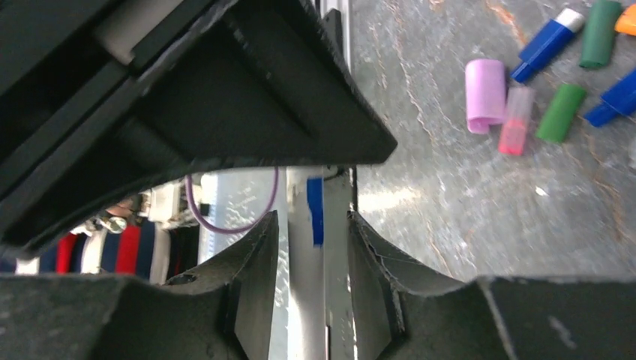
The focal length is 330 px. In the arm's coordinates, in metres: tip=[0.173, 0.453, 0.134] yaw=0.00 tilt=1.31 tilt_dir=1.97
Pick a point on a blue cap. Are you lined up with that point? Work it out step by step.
Blue cap: pixel (604, 112)
Where the gripper would land if it went straight down: (466, 228)
Gap right in the image ≈ 0.084 m
Gap up in the image ≈ 0.051 m
Image right, in the arm's axes = (cos(yaw), sin(yaw)) = (cos(0.00), sin(0.00)) = (1.000, 0.000)
Image up, in the arm's axes = (-sin(yaw), cos(yaw)) = (0.000, 1.000)
Move = gap right · image right + gap up · image up = 0.084 · (1.000, 0.000) + 0.051 · (0.000, 1.000) = (0.084, 0.051) m
Target = tip + move = (0.173, 0.453) + (0.084, 0.051) = (0.257, 0.504) m
Distance to move = √(0.084² + 0.051²) = 0.098 m
Lined up (within 0.02 m)? 0.098 ≥ 0.02, so no
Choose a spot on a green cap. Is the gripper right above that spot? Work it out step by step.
Green cap: pixel (553, 129)
Where the gripper would land if it went straight down: (466, 228)
Gap right in the image ≈ 0.062 m
Gap up in the image ≈ 0.050 m
Image right, in the arm's axes = (cos(yaw), sin(yaw)) = (cos(0.00), sin(0.00)) = (1.000, 0.000)
Image up, in the arm's axes = (-sin(yaw), cos(yaw)) = (0.000, 1.000)
Move = gap right · image right + gap up · image up = 0.062 · (1.000, 0.000) + 0.050 · (0.000, 1.000) = (0.062, 0.050) m
Target = tip + move = (0.173, 0.453) + (0.062, 0.050) = (0.235, 0.503) m
Distance to move = √(0.062² + 0.050²) = 0.080 m
Lined up (within 0.02 m)? 0.080 ≥ 0.02, so no
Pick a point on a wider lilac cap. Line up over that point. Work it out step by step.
Wider lilac cap: pixel (484, 69)
Where the gripper would land if it went straight down: (466, 228)
Gap right in the image ≈ 0.035 m
Gap up in the image ≈ 0.096 m
Image right, in the arm's axes = (cos(yaw), sin(yaw)) = (cos(0.00), sin(0.00)) = (1.000, 0.000)
Image up, in the arm's axes = (-sin(yaw), cos(yaw)) = (0.000, 1.000)
Move = gap right · image right + gap up · image up = 0.035 · (1.000, 0.000) + 0.096 · (0.000, 1.000) = (0.035, 0.096) m
Target = tip + move = (0.173, 0.453) + (0.035, 0.096) = (0.208, 0.549) m
Distance to move = √(0.035² + 0.096²) = 0.102 m
Lined up before moving (within 0.02 m)? 0.102 ≥ 0.02, so no
